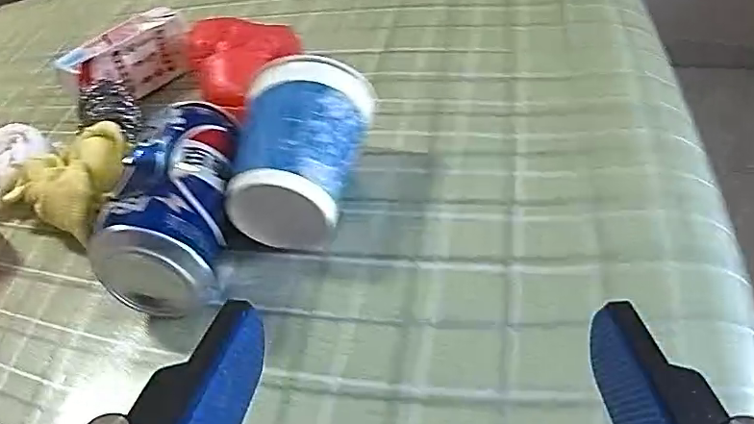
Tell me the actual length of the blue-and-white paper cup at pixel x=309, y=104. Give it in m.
Roughly 0.100 m.
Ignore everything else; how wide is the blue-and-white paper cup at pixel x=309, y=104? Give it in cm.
Roughly 5.7 cm.
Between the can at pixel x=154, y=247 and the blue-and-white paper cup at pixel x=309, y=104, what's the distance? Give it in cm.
Roughly 10.3 cm.
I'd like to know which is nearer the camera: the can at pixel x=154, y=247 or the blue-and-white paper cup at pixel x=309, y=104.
The can.
